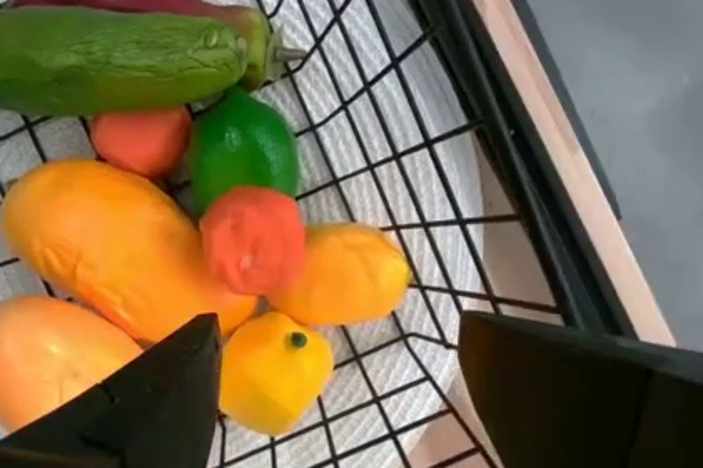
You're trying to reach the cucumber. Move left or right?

left

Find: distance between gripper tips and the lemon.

0.113m

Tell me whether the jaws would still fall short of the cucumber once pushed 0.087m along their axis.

yes

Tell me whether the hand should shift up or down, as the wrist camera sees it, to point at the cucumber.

up

